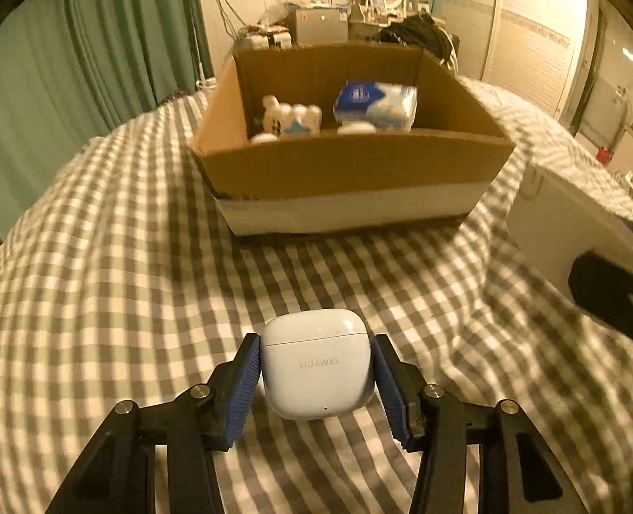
Seen from the camera, the open cardboard box at pixel (351, 170) lies at a depth of 14 cm.
The white Huawei earbud case at pixel (317, 362) is at a depth of 10 cm.
distance from the white Huawei earbud case at pixel (317, 362) to the open cardboard box at pixel (351, 170) is roughly 10 cm
